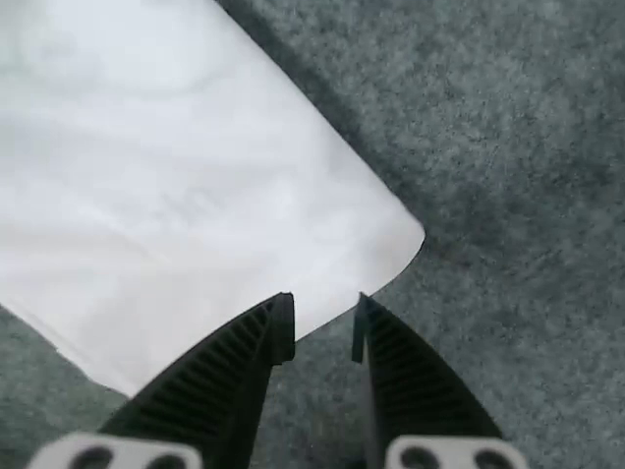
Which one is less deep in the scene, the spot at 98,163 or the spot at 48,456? the spot at 48,456
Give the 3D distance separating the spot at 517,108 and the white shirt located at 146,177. 13.8 cm
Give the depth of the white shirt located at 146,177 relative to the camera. 16.9 cm
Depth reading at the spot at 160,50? 15.1 cm
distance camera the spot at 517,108 15.8 cm
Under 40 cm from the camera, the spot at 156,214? yes
